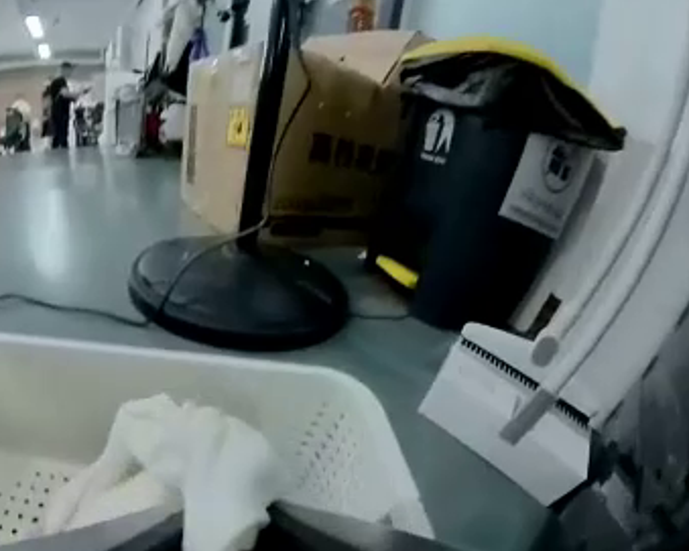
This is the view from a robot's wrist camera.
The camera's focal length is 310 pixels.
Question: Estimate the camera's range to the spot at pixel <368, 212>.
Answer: Roughly 102.3 centimeters

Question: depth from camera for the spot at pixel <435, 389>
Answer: Roughly 40.7 centimeters

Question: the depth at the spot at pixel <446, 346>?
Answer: Roughly 61.8 centimeters

